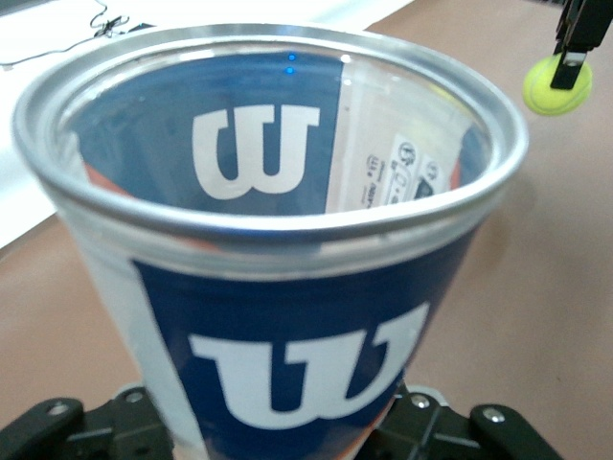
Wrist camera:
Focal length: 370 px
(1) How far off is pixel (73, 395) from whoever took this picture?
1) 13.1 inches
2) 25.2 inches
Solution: 1) 13.1 inches
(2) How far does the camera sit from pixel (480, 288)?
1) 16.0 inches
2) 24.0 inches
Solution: 1) 16.0 inches
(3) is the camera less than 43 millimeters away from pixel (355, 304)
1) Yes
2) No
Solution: 2) No
